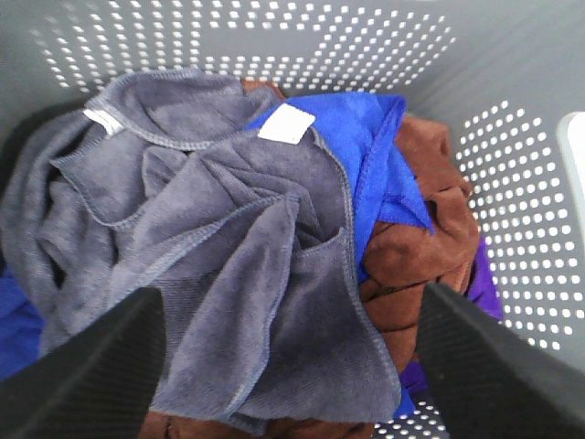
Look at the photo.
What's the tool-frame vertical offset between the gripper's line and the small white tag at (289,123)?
Up: 1.5 cm.
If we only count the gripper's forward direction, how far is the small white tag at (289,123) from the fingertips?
19.0 cm.
